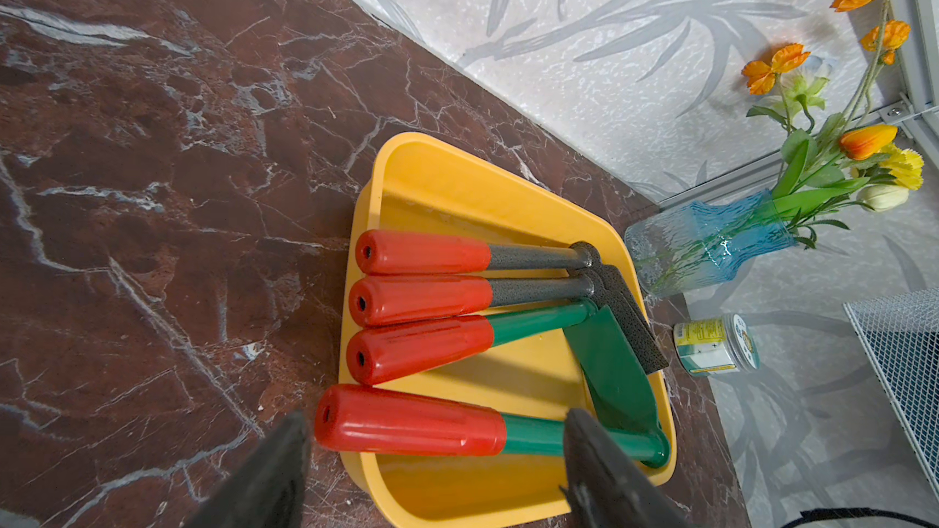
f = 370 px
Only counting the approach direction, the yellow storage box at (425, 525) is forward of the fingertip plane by 4.2 centimetres.
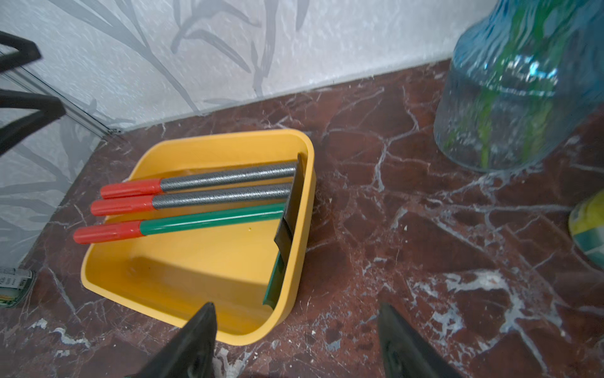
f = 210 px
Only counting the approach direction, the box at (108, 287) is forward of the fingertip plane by 15.0 centimetres.
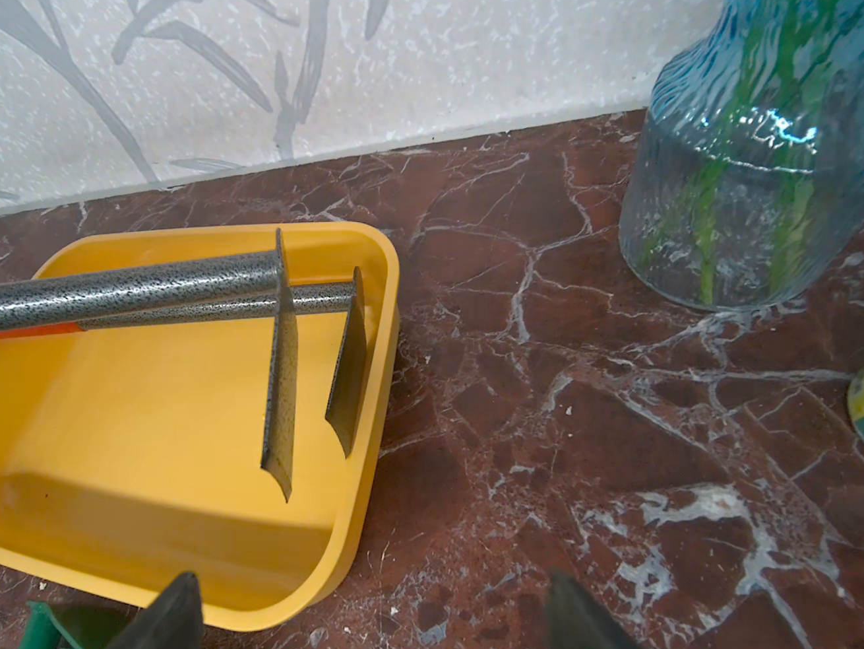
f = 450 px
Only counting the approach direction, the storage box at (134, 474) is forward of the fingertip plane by 21.0 centimetres.
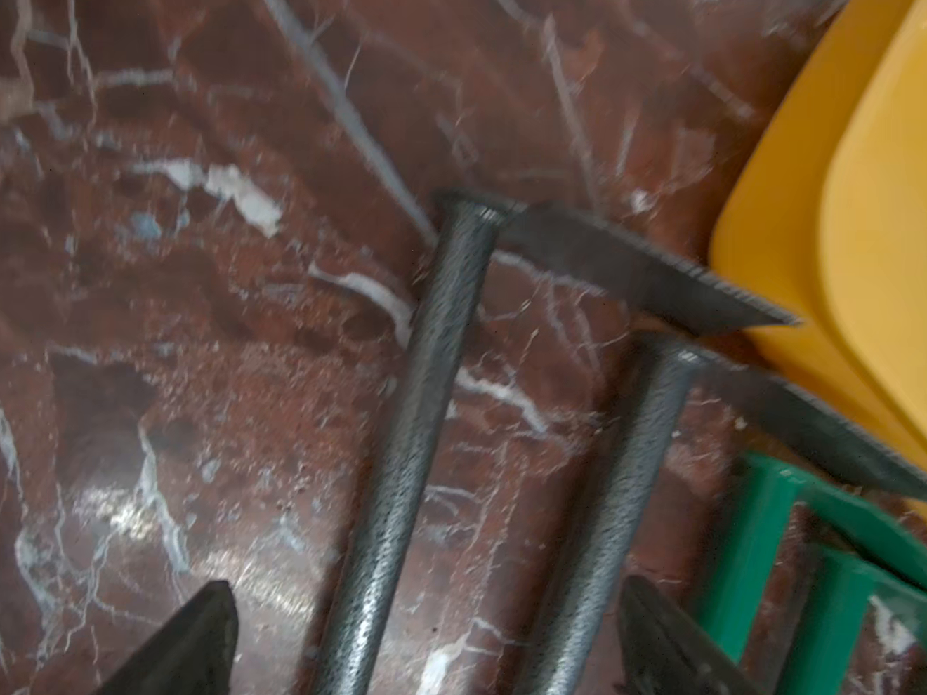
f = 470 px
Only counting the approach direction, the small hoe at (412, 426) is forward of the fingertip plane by 8.1 centimetres.
